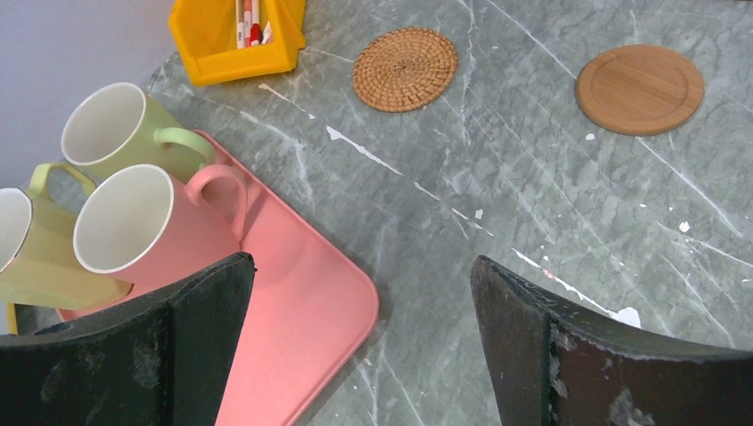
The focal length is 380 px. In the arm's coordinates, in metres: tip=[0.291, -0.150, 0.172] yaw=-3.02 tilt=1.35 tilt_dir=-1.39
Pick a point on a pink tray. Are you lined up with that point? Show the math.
Pink tray: at (314, 301)
Spot straight below the gripper: (422, 328)
Error right in the picture ≈ -0.086 m
Error up in the picture ≈ 0.024 m
Picture right, in the arm's axes = (cos(yaw), sin(yaw)) = (cos(-3.02), sin(-3.02)) = (-0.993, -0.121)
Picture up, in the arm's axes = (-sin(yaw), cos(yaw)) = (0.121, -0.993)
Move = error right × picture right + error up × picture up = -0.086 × (-0.993, -0.121) + 0.024 × (0.121, -0.993) = (0.088, -0.013) m
New position = tip + move = (0.291, -0.150) + (0.088, -0.013) = (0.379, -0.163) m
Distance to move = √(0.088² + (-0.013)²) = 0.089 m
Lined up (within 0.02 m)? 0.089 ≥ 0.02, so no
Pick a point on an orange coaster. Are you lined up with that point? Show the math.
Orange coaster: at (638, 86)
Spot straight below the gripper: (422, 328)
Error right in the picture ≈ 0.190 m
Error up in the picture ≈ 0.185 m
Picture right, in the arm's axes = (cos(yaw), sin(yaw)) = (cos(-3.02), sin(-3.02)) = (-0.993, -0.121)
Picture up, in the arm's axes = (-sin(yaw), cos(yaw)) = (0.121, -0.993)
Move = error right × picture right + error up × picture up = 0.190 × (-0.993, -0.121) + 0.185 × (0.121, -0.993) = (-0.166, -0.207) m
New position = tip + move = (0.291, -0.150) + (-0.166, -0.207) = (0.125, -0.357) m
Distance to move = √((-0.166)² + (-0.207)²) = 0.265 m
Lined up (within 0.02 m)? 0.265 ≥ 0.02, so no
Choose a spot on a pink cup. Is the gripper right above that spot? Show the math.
Pink cup: at (121, 228)
Spot straight below the gripper: (422, 328)
Error right in the picture ≈ -0.217 m
Error up in the picture ≈ 0.068 m
Picture right, in the arm's axes = (cos(yaw), sin(yaw)) = (cos(-3.02), sin(-3.02)) = (-0.993, -0.121)
Picture up, in the arm's axes = (-sin(yaw), cos(yaw)) = (0.121, -0.993)
Move = error right × picture right + error up × picture up = -0.217 × (-0.993, -0.121) + 0.068 × (0.121, -0.993) = (0.224, -0.041) m
New position = tip + move = (0.291, -0.150) + (0.224, -0.041) = (0.515, -0.191) m
Distance to move = √(0.224² + (-0.041)²) = 0.228 m
Lined up (within 0.02 m)? 0.228 ≥ 0.02, so no
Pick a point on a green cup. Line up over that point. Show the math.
Green cup: at (103, 133)
Spot straight below the gripper: (422, 328)
Error right in the picture ≈ -0.264 m
Error up in the picture ≈ 0.162 m
Picture right, in the arm's axes = (cos(yaw), sin(yaw)) = (cos(-3.02), sin(-3.02)) = (-0.993, -0.121)
Picture up, in the arm's axes = (-sin(yaw), cos(yaw)) = (0.121, -0.993)
Move = error right × picture right + error up × picture up = -0.264 × (-0.993, -0.121) + 0.162 × (0.121, -0.993) = (0.282, -0.129) m
New position = tip + move = (0.291, -0.150) + (0.282, -0.129) = (0.573, -0.279) m
Distance to move = √(0.282² + (-0.129)²) = 0.310 m
Lined up before the move (within 0.02 m)? 0.310 ≥ 0.02, so no
